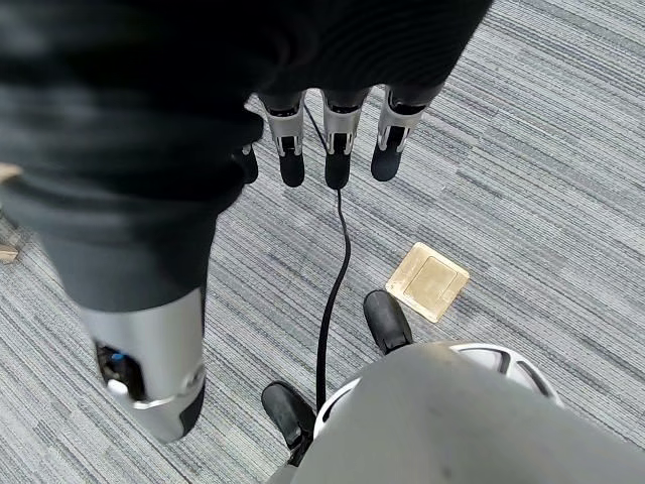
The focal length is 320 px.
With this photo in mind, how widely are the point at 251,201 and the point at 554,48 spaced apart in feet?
2.184

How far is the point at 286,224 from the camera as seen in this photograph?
2.122ft

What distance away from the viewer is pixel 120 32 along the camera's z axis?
37 millimetres

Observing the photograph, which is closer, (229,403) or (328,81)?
(328,81)

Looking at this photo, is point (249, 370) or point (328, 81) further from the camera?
point (249, 370)

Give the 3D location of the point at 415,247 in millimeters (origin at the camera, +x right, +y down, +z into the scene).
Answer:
(203, -18, 596)

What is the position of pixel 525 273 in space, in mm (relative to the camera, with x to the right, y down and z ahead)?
(391, 30, 573)

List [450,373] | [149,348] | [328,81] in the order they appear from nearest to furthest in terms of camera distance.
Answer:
[149,348]
[328,81]
[450,373]

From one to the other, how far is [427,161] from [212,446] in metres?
0.698

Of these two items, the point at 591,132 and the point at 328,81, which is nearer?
the point at 328,81

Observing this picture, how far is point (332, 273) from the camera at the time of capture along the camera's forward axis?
24.28 inches

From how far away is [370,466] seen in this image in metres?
0.092

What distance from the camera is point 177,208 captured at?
4.9 cm

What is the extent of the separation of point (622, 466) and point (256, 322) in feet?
1.926

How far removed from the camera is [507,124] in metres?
0.604

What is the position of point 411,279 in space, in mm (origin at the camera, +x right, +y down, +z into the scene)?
(194, 42, 590)

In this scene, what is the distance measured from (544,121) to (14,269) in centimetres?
123.2

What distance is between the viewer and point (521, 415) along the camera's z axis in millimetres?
103

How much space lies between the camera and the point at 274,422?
58.4 cm

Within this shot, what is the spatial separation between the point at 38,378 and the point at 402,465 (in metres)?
0.944

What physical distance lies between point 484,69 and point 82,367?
1052 mm

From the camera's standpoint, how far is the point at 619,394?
0.531 m

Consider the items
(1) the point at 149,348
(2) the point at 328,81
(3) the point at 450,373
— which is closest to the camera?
(1) the point at 149,348
